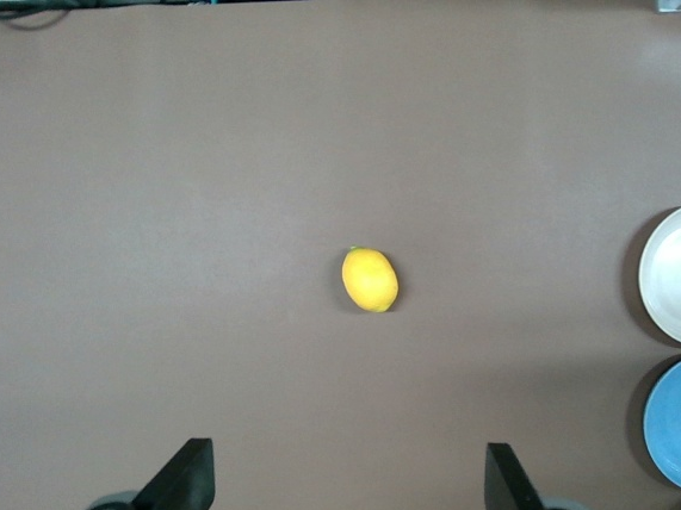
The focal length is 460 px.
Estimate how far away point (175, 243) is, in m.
0.618
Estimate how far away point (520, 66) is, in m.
0.617
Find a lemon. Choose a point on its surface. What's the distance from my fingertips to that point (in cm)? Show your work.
Where the fingertips would meet: pixel (350, 465), depth ≈ 16.4 cm
Lemon: pixel (369, 277), depth ≈ 56.3 cm
Ahead = object depth - fingertip depth = 56.3 - 16.4 = 39.9 cm
Right of the fingertips ≈ -0.2 cm
Down from the fingertips ≈ -7.9 cm
Distance = √(ahead² + right² + down²) = √(39.9² + (-0.2)² + (-7.9)²) = 40.7 cm
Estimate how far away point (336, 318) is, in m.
0.622
